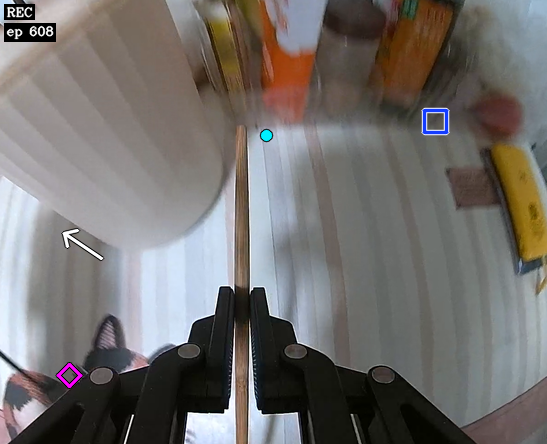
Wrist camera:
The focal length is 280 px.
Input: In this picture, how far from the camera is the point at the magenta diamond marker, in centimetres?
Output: About 21.3 cm from the camera.
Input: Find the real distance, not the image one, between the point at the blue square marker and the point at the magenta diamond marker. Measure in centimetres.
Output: It's about 52.6 cm.
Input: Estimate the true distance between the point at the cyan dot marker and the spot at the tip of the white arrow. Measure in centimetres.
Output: My estimate is 26.3 cm.
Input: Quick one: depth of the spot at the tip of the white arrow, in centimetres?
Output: I'd say 26.5 cm.
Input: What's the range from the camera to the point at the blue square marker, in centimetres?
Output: Maybe 30.4 cm.
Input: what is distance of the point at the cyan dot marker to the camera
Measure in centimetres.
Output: I'd say 30.6 cm.
